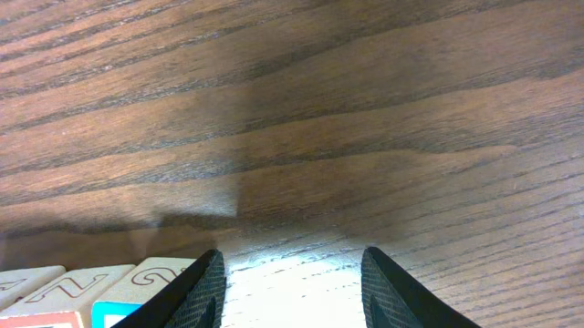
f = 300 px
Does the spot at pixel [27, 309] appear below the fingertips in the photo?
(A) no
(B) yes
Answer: (B)
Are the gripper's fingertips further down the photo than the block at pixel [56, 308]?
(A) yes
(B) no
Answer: (B)
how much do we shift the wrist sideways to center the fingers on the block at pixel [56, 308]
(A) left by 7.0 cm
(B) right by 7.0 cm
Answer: (A)
